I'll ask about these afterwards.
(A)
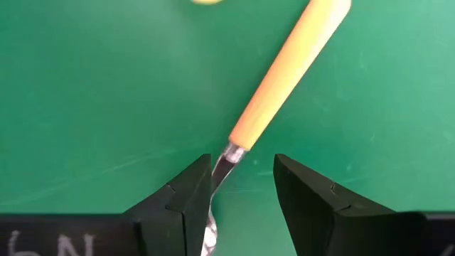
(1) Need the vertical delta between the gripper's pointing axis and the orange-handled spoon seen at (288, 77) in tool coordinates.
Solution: 0.04 metres up
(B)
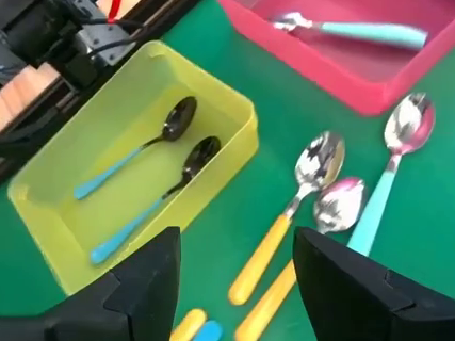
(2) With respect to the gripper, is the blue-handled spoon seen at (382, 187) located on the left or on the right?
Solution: Right
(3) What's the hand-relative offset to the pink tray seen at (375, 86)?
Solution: 0.13 metres right, 0.03 metres up and 0.21 metres forward
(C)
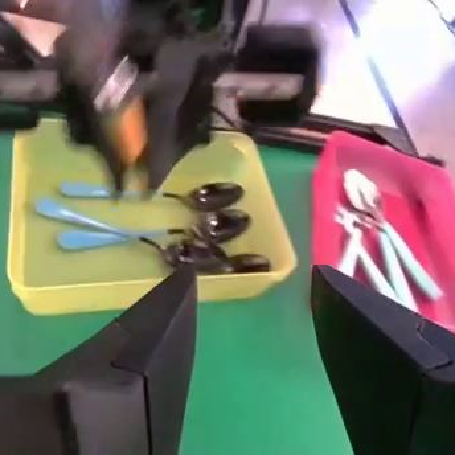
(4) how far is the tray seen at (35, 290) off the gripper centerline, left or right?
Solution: 0.15 metres left
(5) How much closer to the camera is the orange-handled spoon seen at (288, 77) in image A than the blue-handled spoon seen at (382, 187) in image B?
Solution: 0.20 metres
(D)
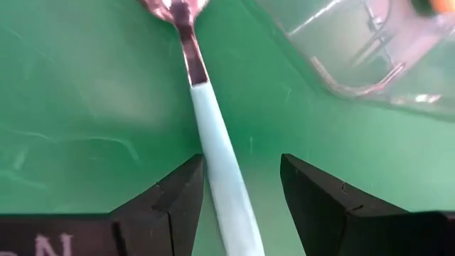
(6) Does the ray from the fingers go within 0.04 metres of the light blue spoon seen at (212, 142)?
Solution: Yes
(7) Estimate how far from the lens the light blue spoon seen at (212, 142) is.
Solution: 0.11 metres
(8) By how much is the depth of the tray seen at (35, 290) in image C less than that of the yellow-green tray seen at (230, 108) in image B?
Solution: 0.05 metres
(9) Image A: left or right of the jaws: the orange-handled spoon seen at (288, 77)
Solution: Right
